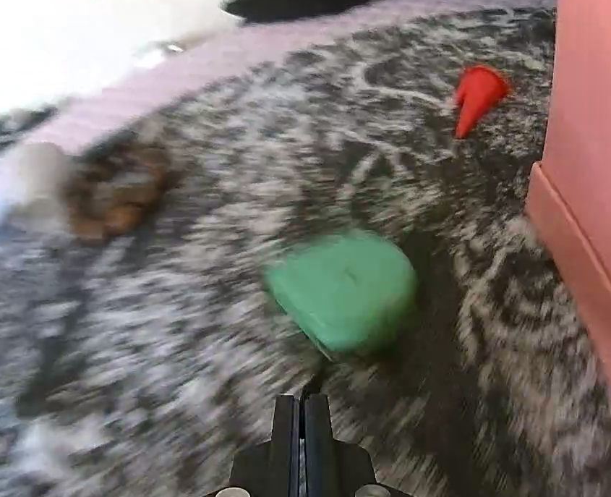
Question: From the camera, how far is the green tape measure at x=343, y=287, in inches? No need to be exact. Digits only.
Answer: 5

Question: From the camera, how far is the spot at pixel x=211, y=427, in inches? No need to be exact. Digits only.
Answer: 8

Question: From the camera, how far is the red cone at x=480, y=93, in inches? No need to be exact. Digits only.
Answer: 10

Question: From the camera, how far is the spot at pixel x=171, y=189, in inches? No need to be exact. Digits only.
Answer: 12

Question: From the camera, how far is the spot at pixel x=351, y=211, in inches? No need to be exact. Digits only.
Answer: 10

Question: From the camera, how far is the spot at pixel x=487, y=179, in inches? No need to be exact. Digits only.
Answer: 9

